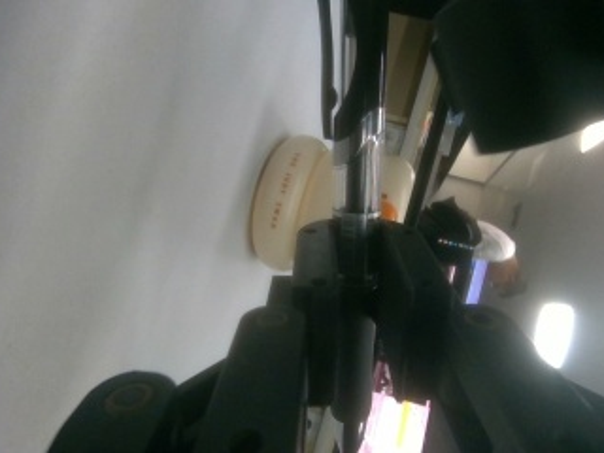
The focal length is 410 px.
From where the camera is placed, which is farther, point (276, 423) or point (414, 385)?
point (414, 385)

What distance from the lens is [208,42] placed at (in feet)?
0.582

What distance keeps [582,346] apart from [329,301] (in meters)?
3.636

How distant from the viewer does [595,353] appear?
9.190 ft

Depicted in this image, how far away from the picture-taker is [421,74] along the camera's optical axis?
1.699 meters

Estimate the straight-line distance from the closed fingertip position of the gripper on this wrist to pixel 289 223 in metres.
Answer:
0.157

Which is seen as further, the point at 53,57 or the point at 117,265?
the point at 117,265

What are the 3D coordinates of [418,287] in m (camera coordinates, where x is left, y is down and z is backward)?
(-0.020, 0.010, -0.069)

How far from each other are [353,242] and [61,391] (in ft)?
0.417

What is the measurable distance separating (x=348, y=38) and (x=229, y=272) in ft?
0.707

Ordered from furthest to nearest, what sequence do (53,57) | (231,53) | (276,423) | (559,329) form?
(559,329) → (231,53) → (53,57) → (276,423)

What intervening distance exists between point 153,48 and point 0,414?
12.6cm

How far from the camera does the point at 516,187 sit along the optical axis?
4360 mm

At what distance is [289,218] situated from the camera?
10.48 inches

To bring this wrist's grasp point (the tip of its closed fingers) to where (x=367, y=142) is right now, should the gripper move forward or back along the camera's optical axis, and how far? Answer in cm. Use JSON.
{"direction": "back", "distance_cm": 3.4}

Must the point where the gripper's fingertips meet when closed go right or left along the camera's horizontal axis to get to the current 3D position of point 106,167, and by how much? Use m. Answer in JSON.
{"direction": "left", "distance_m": 0.079}

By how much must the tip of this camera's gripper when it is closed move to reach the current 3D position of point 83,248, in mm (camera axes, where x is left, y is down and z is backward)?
(86, 1, -28)

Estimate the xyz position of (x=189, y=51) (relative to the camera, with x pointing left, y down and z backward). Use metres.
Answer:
(0.045, -0.070, -0.167)

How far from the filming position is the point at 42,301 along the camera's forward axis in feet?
0.422

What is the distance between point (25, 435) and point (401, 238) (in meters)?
0.139

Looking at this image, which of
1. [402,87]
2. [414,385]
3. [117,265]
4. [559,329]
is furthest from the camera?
[559,329]

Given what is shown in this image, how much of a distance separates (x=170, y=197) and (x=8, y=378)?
0.285 ft

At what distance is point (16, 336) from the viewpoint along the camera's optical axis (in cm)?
12.2

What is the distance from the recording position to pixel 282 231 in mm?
269

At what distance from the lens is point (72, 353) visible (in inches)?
5.81

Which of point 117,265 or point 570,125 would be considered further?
point 117,265

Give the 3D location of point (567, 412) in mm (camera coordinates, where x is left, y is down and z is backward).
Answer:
(-33, 23, -49)
